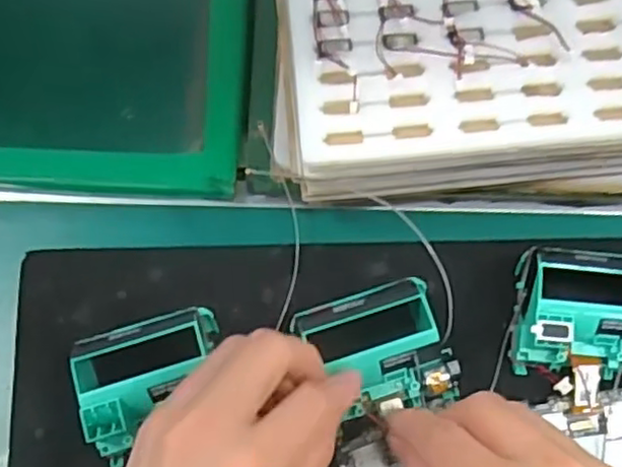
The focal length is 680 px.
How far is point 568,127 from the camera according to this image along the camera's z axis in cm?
31.9

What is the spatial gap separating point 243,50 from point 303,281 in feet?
0.45

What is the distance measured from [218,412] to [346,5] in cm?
20.4

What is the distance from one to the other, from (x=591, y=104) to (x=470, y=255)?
0.12 meters

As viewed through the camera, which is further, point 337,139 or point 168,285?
point 168,285

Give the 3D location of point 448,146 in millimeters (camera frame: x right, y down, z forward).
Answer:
(63, -38, 319)

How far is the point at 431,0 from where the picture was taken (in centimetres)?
34.1

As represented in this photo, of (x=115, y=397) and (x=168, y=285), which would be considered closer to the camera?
(x=115, y=397)

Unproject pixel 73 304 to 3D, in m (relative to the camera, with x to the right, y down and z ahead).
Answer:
(-0.125, 0.039, 0.360)

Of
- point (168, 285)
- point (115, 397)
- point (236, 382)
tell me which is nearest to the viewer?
point (236, 382)

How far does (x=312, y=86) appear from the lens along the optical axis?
0.33 meters

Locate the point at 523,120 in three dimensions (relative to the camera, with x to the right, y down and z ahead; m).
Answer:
(0.097, -0.050, 0.321)

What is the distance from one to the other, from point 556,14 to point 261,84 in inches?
6.25

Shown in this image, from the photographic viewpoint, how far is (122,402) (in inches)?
12.09

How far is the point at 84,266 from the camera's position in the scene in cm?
36.5

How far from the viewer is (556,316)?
0.32m

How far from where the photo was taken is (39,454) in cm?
33.3

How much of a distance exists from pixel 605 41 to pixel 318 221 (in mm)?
164

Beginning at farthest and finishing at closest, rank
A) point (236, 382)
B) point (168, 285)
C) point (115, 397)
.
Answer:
point (168, 285) → point (115, 397) → point (236, 382)

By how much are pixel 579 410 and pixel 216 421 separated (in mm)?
193

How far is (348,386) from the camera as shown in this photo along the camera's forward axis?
289 mm

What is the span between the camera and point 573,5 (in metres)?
0.34

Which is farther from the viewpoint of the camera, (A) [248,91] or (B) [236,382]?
(A) [248,91]
